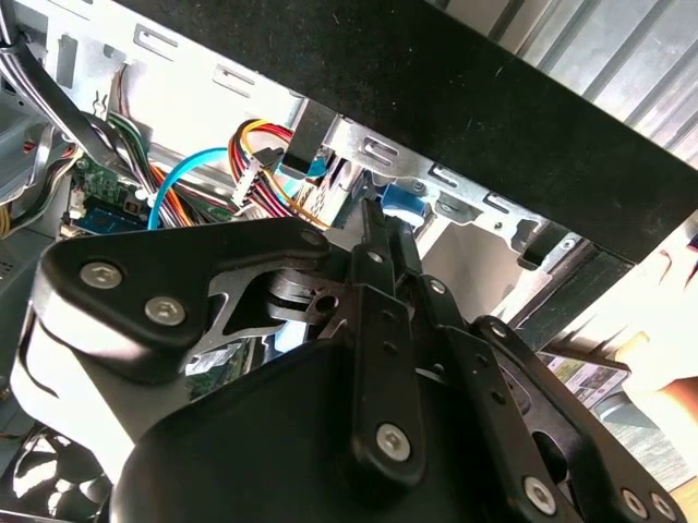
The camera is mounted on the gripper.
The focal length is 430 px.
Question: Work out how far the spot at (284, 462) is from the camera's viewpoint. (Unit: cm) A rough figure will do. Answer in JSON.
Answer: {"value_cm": 6}

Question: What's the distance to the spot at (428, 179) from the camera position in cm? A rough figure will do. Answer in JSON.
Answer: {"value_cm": 14}

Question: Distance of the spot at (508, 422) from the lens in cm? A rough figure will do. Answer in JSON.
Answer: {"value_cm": 8}

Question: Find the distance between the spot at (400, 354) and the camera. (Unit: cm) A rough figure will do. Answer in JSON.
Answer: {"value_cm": 8}

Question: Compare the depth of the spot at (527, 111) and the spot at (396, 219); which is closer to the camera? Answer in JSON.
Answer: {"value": "spot at (527, 111)"}

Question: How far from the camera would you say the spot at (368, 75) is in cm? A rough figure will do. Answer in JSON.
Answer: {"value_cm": 12}

